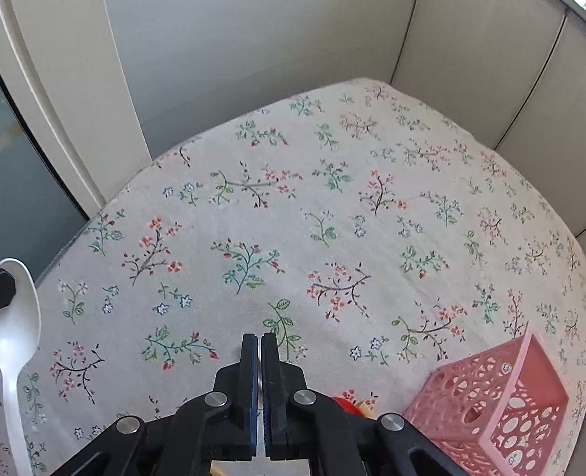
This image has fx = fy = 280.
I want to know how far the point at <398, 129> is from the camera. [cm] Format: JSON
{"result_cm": 34.1}
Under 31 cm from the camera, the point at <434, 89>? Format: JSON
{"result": false}
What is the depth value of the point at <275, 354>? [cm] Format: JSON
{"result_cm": 10.2}
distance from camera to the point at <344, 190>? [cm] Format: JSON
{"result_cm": 26.9}
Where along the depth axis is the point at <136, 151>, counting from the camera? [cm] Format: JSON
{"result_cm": 22.0}
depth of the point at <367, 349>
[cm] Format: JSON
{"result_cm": 19.2}
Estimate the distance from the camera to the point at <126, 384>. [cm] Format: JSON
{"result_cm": 15.4}
